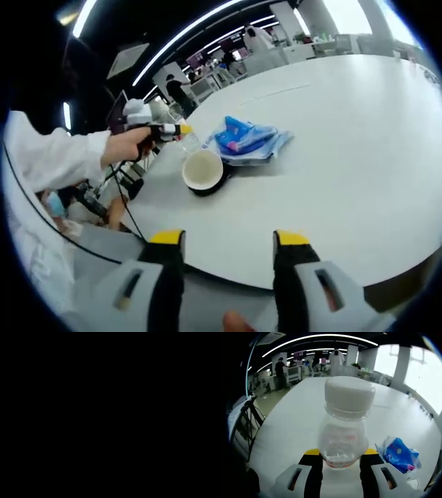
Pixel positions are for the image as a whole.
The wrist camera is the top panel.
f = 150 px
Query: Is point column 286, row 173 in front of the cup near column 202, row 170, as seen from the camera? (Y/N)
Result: Y
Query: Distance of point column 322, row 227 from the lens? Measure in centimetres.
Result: 13.7
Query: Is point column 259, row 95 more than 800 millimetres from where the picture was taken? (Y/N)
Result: N
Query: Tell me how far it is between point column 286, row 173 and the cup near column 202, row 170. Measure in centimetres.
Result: 15.0
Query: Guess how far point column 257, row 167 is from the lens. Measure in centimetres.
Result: 26.9
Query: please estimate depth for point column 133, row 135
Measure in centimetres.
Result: 26.4
